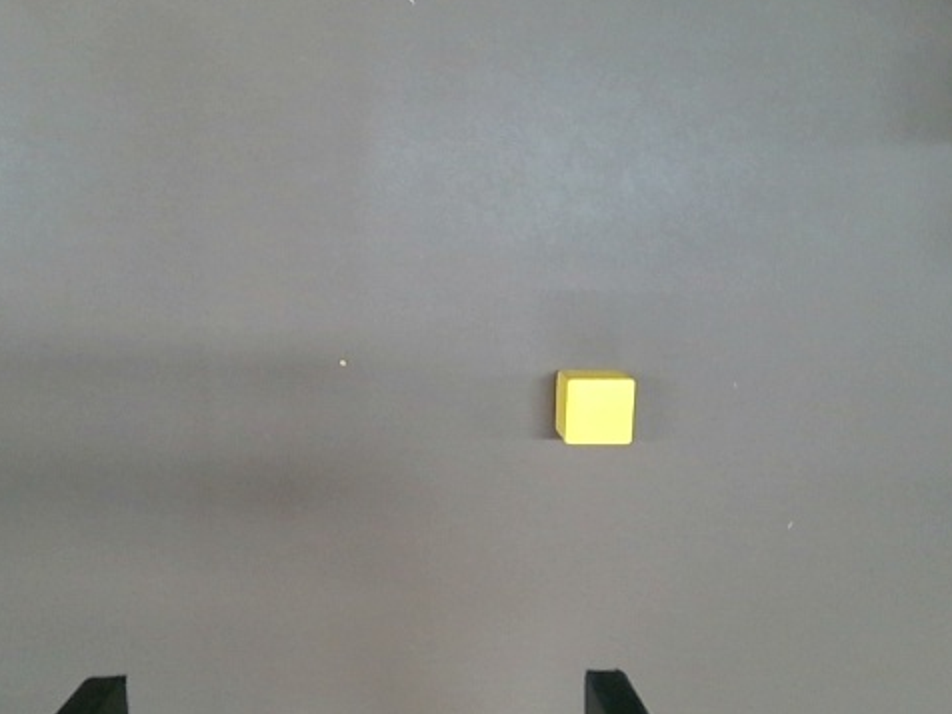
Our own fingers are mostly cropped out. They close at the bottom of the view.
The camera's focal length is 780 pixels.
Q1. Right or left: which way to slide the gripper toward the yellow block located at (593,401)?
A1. right

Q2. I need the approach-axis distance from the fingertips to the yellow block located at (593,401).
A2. about 16.0 in

